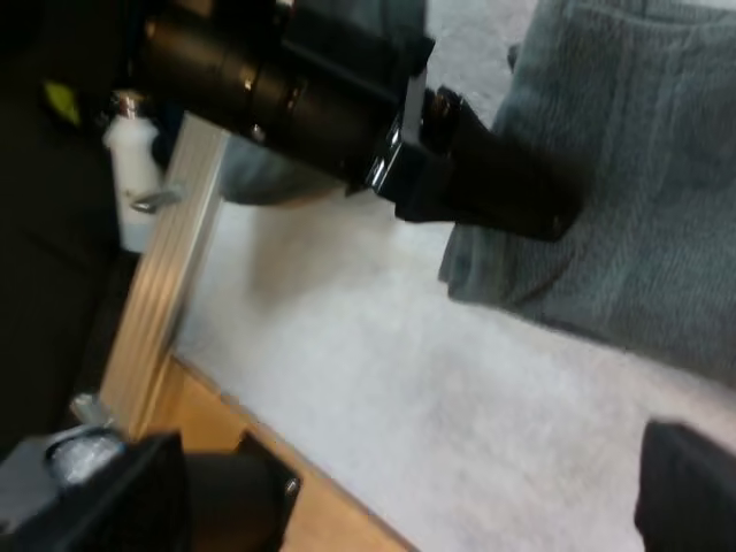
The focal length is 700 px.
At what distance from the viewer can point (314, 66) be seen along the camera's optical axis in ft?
0.825

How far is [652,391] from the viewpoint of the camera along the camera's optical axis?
0.334 metres

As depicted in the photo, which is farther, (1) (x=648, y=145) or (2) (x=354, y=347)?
(2) (x=354, y=347)

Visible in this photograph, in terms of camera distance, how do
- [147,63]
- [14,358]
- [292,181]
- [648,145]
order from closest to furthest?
1. [147,63]
2. [648,145]
3. [292,181]
4. [14,358]

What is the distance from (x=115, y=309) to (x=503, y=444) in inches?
40.37

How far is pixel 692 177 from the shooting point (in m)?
0.317

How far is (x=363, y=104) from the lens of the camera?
0.838 feet

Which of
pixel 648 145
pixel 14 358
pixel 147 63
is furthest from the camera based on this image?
pixel 14 358

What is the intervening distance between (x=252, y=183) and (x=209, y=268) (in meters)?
0.172

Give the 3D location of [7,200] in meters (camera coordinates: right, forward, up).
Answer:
(-0.600, 1.148, 0.140)

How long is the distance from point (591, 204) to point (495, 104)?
0.116m

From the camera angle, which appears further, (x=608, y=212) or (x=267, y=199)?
(x=267, y=199)

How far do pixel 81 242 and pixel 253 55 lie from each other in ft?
3.601

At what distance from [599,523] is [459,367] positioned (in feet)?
0.381

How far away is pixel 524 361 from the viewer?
1.265 ft

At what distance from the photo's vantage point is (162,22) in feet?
0.805

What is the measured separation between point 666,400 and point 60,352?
3.808ft

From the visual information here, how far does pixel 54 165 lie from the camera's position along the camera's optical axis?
1191 millimetres

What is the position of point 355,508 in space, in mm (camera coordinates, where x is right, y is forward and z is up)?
(-14, 467, -148)

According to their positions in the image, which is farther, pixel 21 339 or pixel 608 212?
pixel 21 339

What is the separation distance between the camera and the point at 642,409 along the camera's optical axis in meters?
0.336

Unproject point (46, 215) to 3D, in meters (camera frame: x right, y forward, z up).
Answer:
(-0.558, 1.195, 0.120)

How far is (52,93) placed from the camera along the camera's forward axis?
1.171m
